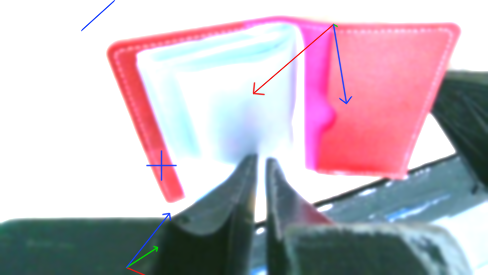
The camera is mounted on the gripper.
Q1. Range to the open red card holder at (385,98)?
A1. 154mm

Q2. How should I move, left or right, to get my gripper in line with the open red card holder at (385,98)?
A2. right

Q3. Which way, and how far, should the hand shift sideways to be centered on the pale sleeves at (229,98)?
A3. left 13mm

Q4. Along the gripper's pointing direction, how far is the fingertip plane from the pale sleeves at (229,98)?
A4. 12mm

